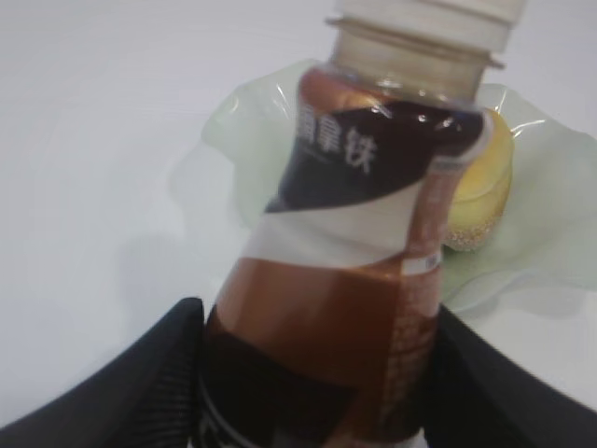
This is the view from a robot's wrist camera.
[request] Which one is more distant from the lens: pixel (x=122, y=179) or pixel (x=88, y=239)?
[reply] pixel (x=122, y=179)
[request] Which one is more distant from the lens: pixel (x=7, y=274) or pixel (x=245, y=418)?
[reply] pixel (x=7, y=274)
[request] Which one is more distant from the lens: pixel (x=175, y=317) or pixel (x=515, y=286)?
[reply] pixel (x=515, y=286)
